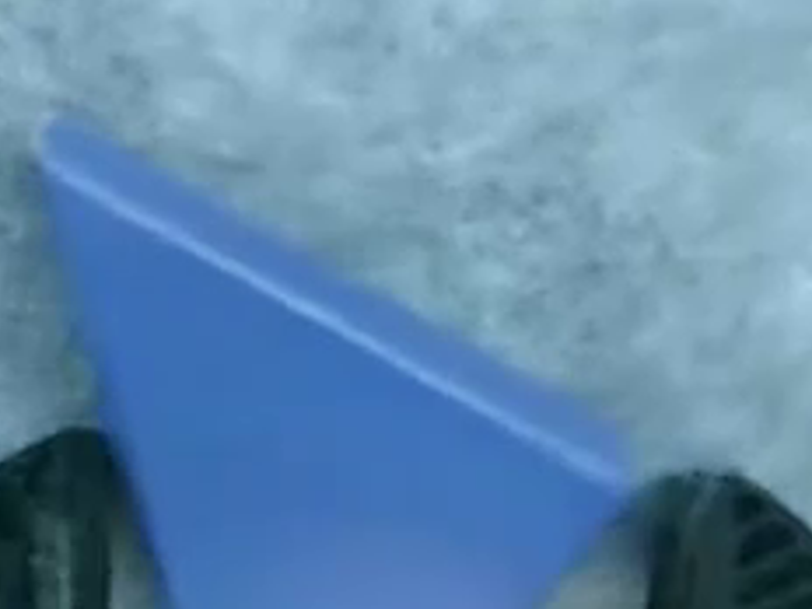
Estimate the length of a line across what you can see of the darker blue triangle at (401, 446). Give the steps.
Actual size ≈ 3.0 cm
Endpoints: (146, 525), (564, 396)
Size in pixels = √((564 - 146)² + (525 - 396)²) = 437 px
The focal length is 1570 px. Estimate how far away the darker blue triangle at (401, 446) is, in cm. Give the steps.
Depth = focal length × actual size / size in pixels = 1570 × 3.0 / 437 = 10.8 cm
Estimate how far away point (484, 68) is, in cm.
10.5
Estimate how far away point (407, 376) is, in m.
0.101
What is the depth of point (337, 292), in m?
0.104
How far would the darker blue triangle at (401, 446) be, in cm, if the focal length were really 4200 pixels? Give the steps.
Depth = focal length × actual size / size in pixels = 4200 × 3.0 / 437 = 28.8 cm
